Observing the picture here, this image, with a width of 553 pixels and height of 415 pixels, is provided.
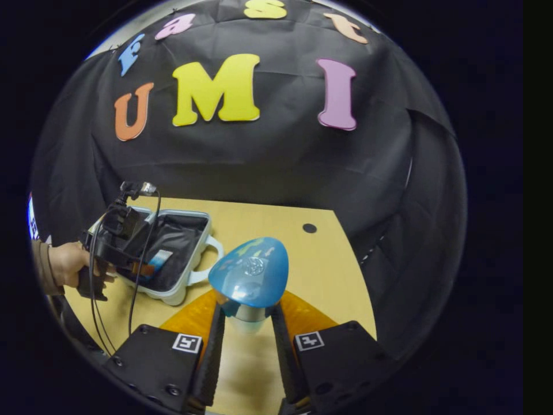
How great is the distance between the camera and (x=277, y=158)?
28.12 inches

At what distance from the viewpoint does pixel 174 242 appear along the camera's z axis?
509mm

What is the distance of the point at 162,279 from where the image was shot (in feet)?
1.213

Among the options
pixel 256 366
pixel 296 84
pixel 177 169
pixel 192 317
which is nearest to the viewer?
pixel 192 317

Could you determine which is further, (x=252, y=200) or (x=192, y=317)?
(x=252, y=200)

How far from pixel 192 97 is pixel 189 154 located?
11.03 inches

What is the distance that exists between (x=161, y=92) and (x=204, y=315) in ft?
2.929

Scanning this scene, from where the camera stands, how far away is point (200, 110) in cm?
60.6

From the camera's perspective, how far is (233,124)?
639 mm

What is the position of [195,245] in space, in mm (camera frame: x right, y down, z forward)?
(-233, 122, 504)

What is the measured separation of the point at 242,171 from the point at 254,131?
191 mm

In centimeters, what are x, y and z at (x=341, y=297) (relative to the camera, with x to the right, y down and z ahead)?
(18.2, 25.9, 42.6)

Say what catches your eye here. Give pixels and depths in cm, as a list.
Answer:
- light wooden table (333, 271): 51.2 cm

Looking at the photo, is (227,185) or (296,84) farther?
(227,185)

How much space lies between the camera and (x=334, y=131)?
663 millimetres

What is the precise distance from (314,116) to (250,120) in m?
0.238

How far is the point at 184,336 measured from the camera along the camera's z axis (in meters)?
0.056

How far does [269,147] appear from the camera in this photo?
688 mm
